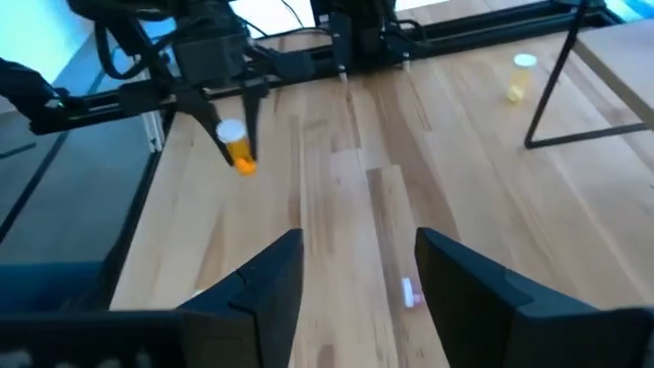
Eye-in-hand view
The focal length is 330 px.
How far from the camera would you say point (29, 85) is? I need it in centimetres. Maybe 56.2 centimetres.
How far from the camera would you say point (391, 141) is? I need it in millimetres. It's 455 millimetres away.
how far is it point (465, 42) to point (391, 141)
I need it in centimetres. They're about 24.0 centimetres apart.
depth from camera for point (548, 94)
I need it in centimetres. It's about 34.4 centimetres away.
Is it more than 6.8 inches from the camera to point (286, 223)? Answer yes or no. Yes.
